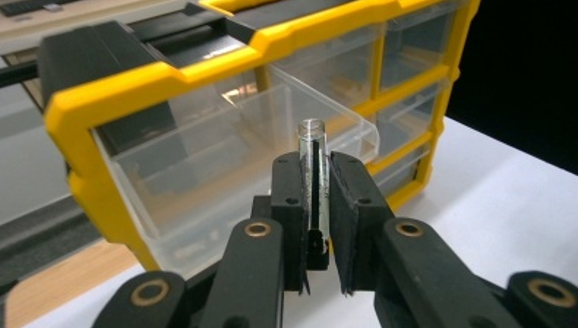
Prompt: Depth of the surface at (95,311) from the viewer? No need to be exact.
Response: From where the picture was taken, the surface at (95,311) is about 40 centimetres away.

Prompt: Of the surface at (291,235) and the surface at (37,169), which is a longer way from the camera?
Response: Measured from the camera, the farther of the surface at (291,235) and the surface at (37,169) is the surface at (37,169).

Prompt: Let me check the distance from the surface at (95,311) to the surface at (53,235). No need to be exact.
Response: The actual distance between the surface at (95,311) and the surface at (53,235) is close to 119 centimetres.

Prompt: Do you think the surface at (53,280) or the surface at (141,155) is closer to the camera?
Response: Comparing the surface at (53,280) with the surface at (141,155), the nearer to the camera is the surface at (141,155).

